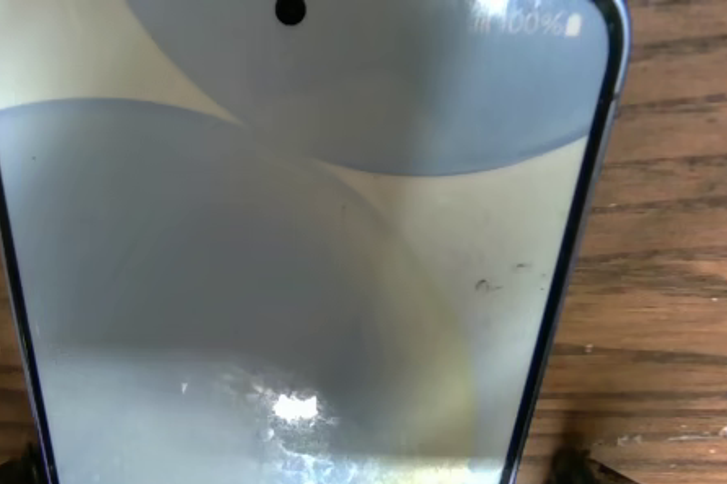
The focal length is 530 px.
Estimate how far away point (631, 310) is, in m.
0.08
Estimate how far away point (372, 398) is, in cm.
8.3
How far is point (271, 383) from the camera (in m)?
0.08
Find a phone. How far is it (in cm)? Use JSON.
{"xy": [292, 171], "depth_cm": 6.9}
